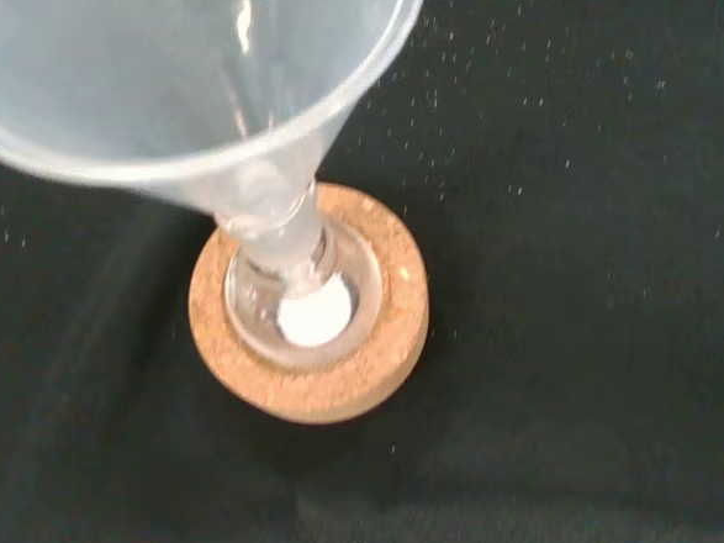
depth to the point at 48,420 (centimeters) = 27
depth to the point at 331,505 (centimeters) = 25
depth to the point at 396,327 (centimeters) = 23
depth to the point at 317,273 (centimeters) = 22
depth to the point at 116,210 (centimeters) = 29
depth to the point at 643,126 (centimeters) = 27
